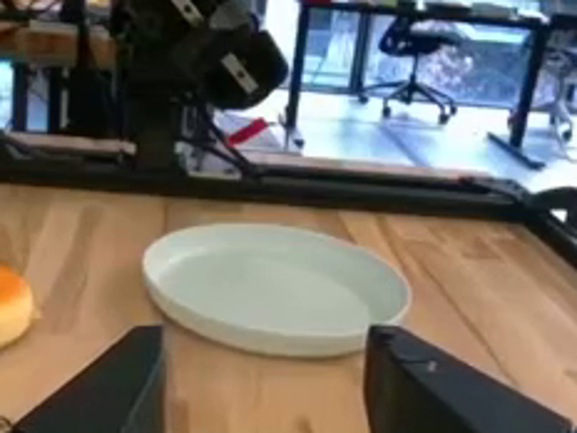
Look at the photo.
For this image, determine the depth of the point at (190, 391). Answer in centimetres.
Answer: 44.2 cm.
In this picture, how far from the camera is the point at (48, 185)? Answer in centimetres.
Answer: 72.6 cm or so.
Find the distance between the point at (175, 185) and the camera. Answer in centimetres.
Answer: That's 74.5 cm.
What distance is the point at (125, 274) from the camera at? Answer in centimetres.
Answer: It's 57.0 cm away.
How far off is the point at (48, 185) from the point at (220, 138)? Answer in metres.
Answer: The distance is about 0.170 m.
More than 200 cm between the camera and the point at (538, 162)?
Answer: yes
